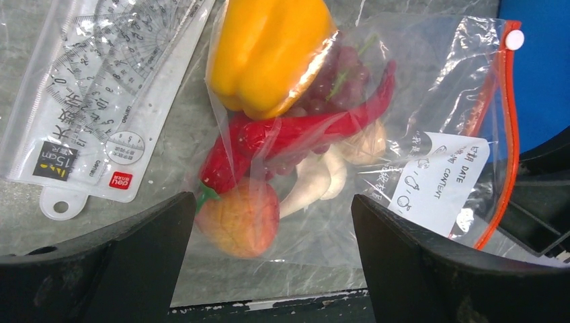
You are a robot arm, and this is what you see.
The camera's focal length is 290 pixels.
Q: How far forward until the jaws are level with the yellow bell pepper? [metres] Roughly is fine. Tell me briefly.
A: The approach-axis offset between the TCP and the yellow bell pepper is 0.07 m.
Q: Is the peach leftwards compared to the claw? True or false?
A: True
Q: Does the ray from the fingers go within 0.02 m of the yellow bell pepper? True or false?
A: False
